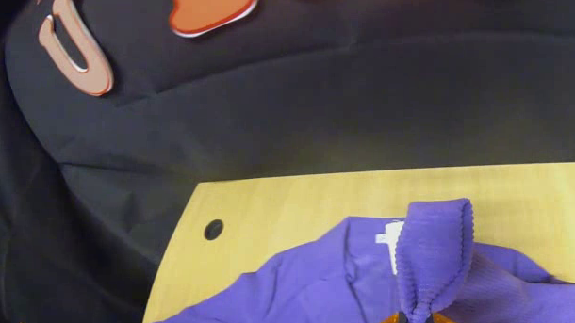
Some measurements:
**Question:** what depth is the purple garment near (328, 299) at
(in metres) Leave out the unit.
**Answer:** 0.371

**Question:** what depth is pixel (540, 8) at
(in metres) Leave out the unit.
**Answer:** 0.170

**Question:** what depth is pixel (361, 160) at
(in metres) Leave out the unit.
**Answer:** 0.500

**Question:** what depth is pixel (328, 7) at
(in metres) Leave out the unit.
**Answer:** 0.252

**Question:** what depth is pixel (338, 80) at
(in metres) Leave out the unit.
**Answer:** 0.341

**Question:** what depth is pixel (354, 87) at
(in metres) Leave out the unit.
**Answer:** 0.345

